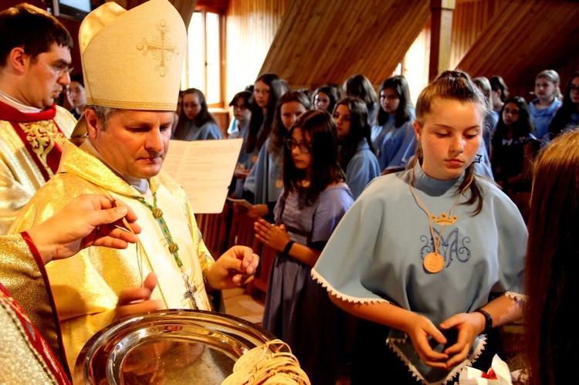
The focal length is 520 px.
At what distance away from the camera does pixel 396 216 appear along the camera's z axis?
190cm

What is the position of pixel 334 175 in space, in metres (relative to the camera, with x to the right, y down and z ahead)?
(0.26, -0.10, 3.02)

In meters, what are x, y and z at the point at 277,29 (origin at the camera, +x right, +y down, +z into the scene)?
(-0.22, -2.98, 9.59)

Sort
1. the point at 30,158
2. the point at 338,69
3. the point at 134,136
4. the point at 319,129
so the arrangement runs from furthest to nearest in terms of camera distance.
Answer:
the point at 338,69 > the point at 319,129 > the point at 30,158 > the point at 134,136

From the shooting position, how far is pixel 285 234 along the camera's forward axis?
9.86ft

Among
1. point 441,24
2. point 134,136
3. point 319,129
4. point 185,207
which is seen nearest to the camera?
point 134,136

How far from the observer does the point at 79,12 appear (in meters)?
5.45

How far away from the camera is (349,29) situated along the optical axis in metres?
9.87

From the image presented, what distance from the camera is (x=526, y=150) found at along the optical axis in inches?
206

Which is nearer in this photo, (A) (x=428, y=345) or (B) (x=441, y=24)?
(A) (x=428, y=345)

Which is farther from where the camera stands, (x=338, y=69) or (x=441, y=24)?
(x=338, y=69)

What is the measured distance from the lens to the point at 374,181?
2.04m

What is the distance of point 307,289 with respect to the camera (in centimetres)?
296

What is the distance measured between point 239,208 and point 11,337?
13.2 feet

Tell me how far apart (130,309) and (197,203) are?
1528 mm

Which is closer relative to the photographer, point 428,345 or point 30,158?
point 428,345

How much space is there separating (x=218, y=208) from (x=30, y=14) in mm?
1226

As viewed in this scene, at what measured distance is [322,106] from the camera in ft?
21.3

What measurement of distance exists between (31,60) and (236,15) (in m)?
9.86

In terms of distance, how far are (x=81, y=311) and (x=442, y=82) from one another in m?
1.41

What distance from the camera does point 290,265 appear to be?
3.03m

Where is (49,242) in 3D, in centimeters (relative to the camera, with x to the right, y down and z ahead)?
(-48, 10, 105)

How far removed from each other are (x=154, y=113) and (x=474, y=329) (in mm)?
1243
